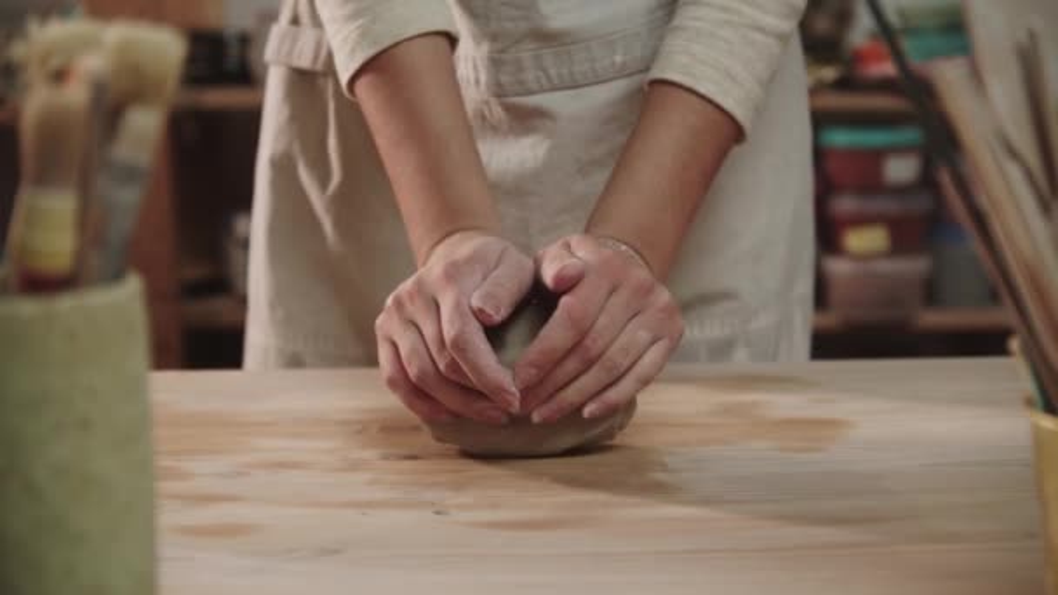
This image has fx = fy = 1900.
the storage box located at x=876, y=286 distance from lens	10.6 feet
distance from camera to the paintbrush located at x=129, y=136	2.9 feet
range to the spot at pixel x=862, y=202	10.6 feet
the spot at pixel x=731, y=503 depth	3.9 feet
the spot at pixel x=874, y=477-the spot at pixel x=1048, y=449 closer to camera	the spot at pixel x=1048, y=449
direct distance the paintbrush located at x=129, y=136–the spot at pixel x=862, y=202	8.1 feet
